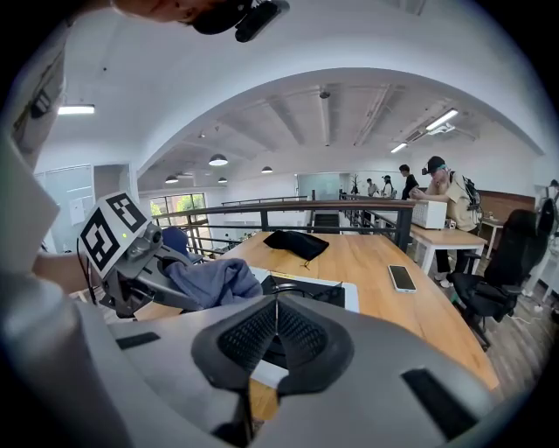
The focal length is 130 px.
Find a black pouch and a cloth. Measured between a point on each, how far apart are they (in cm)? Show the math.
Black pouch: pixel (294, 243), depth: about 67.9 cm
Cloth: pixel (210, 279), depth: about 13.6 cm
Gap across the image: about 15.8 cm
Depth gap = 67.9 - 13.6 = 54.3 cm
Total distance = sqrt(gap across the image^2 + depth gap^2) = sqrt(15.8^2 + 54.3^2) = 56.6 cm
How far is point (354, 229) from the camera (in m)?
0.993
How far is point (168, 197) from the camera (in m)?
4.523
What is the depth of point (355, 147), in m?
4.681
